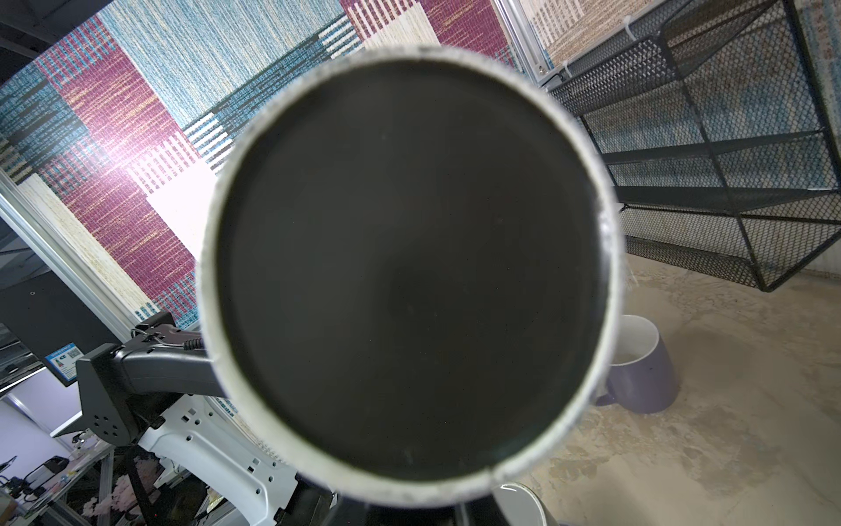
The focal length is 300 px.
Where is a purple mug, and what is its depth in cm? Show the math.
Position in the image: (646, 378)
Opposite edges: (630, 410), (658, 329)
Size in the image = sqrt((658 - 630)^2 + (410 - 329)^2) = 86 px
Actual size ≈ 10.5 cm
Distance = focal length * actual size / size in the image = 300 * 10.5 / 86 = 36.6 cm
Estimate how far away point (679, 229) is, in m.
0.532
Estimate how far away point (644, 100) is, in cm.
49.0
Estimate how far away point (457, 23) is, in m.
0.619
